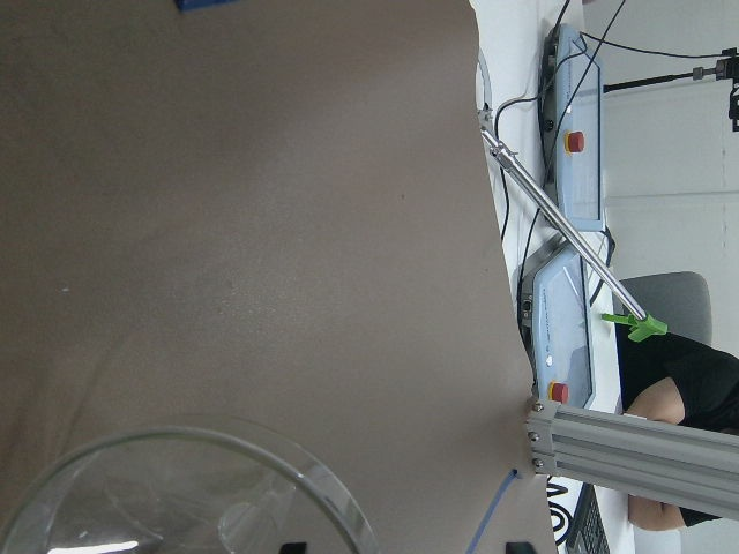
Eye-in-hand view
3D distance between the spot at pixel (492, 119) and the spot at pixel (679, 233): 1.781 m
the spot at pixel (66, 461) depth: 0.168 m
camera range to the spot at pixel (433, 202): 0.339 m
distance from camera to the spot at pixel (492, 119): 0.592 m
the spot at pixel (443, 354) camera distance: 0.357 m
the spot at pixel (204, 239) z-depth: 0.209 m
